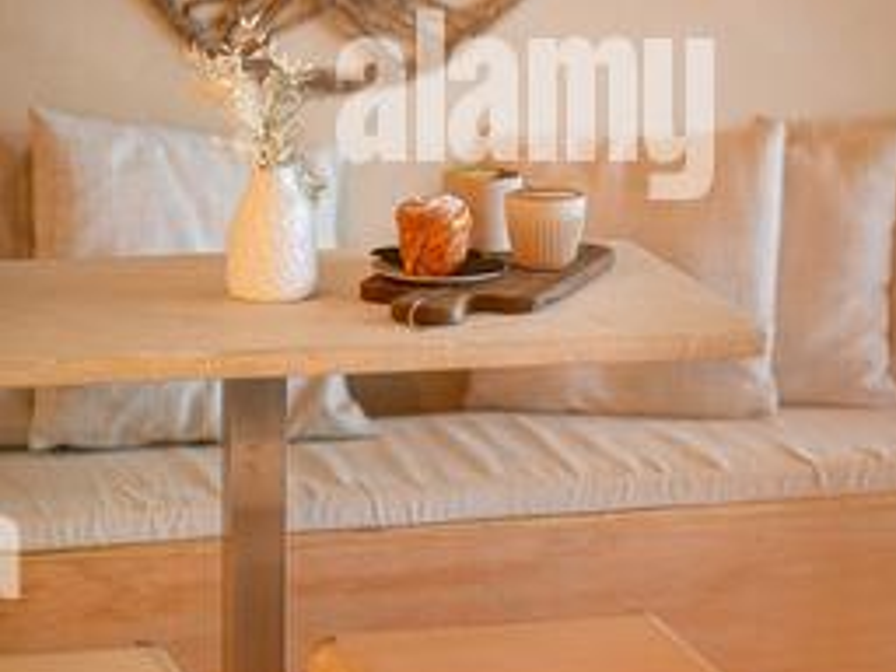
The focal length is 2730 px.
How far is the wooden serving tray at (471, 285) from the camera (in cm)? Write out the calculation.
Edge pixels: (360, 283), (596, 278)
Actual size ≈ 26.7 cm
Apparent size = √((596 − 360)² + (283 − 278)²) = 236 px
Depth = focal length × actual size ÷ apparent size = 2730 × 26.7 ÷ 236 = 308.9 cm
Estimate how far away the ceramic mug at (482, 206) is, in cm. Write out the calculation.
Edge pixels: (482, 163), (482, 253)
Actual size ≈ 10.9 cm
Apparent size = 253 − 163 = 90 px
Depth = focal length × actual size ÷ apparent size = 2730 × 10.9 ÷ 90 = 330.6 cm
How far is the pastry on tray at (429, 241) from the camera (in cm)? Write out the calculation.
Edge pixels: (433, 195), (433, 278)
Actual size ≈ 9.7 cm
Apparent size = 278 − 195 = 83 px
Depth = focal length × actual size ÷ apparent size = 2730 × 9.7 ÷ 83 = 319.0 cm
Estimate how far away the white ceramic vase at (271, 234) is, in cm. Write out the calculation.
Edge pixels: (270, 166), (270, 304)
Actual size ≈ 15.7 cm
Apparent size = 304 − 166 = 138 px
Depth = focal length × actual size ÷ apparent size = 2730 × 15.7 ÷ 138 = 310.6 cm
